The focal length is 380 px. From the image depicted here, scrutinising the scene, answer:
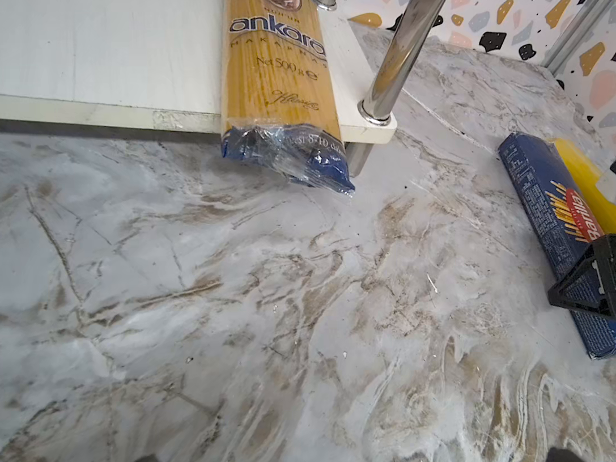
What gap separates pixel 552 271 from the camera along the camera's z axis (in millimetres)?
382

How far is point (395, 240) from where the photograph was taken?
0.346m

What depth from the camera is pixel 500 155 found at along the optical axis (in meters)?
0.475

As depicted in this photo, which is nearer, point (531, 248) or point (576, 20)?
point (531, 248)

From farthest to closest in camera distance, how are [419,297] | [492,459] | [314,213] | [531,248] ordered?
[531,248] → [314,213] → [419,297] → [492,459]

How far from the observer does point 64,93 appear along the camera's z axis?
0.250 meters

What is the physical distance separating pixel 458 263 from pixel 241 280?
8.02 inches

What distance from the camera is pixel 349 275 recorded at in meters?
0.310

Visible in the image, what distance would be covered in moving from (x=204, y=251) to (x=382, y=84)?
18.3cm

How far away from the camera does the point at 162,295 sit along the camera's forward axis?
0.263 metres

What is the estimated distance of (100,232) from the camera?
277mm

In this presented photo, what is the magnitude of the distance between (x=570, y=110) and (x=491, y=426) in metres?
0.606

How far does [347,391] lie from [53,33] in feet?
0.944

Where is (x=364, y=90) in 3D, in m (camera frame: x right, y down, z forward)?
(0.052, -0.116, 0.349)

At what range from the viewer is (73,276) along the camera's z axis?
25.6cm

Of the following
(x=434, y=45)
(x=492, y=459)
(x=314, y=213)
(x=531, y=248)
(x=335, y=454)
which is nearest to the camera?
(x=335, y=454)

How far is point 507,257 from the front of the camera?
37.5 cm

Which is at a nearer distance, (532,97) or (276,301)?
(276,301)

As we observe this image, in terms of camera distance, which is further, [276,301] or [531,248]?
[531,248]

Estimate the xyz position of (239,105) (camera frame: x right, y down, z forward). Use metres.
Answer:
(-0.040, -0.072, 0.252)

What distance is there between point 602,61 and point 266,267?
0.773 m

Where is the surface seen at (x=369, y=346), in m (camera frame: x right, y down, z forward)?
(0.047, 0.081, 0.278)

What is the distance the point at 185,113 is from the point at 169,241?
0.083 meters
